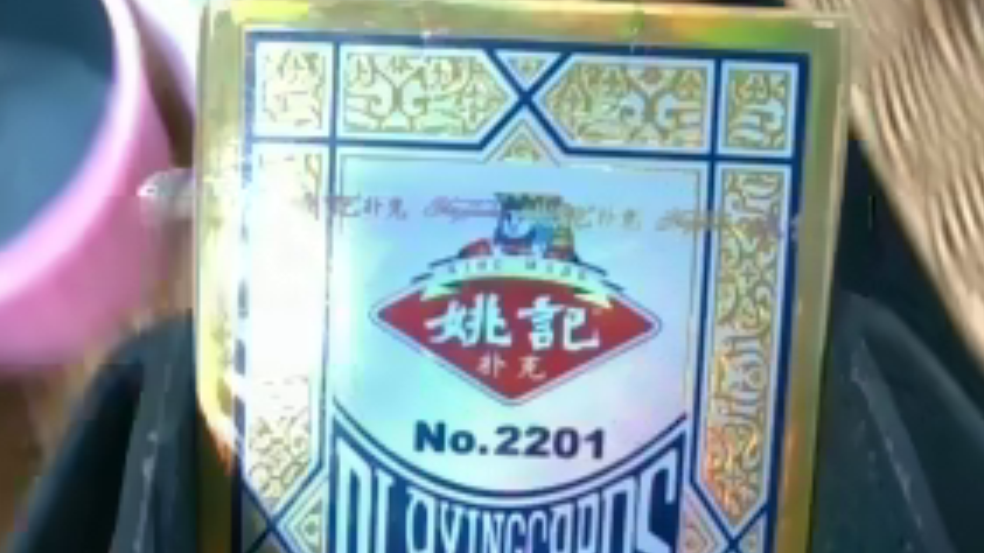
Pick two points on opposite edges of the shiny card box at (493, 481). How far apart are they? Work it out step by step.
Actual span ≈ 5.4 cm
Edge pixels: (209, 468), (811, 496)
Span in the image = √((811 - 209)² + (496 - 468)²) = 603 px
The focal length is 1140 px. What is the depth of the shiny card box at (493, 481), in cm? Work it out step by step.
Depth = focal length × actual span / span in the image = 1140 × 5.4 / 603 = 10.2 cm
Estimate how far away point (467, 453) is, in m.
0.099
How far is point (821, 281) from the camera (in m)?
0.098
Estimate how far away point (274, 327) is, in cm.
9.9
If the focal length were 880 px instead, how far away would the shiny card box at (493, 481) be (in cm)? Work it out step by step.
Depth = focal length × actual span / span in the image = 880 × 5.4 / 603 = 7.9 cm
